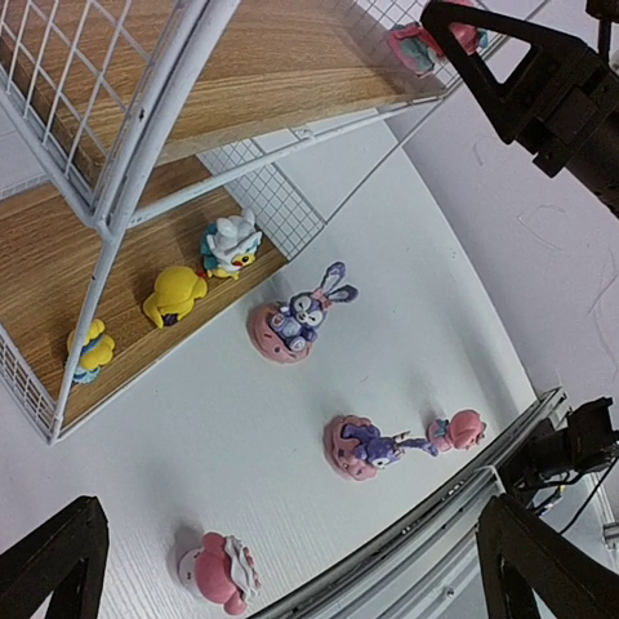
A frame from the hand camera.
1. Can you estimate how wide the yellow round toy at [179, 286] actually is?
34 mm
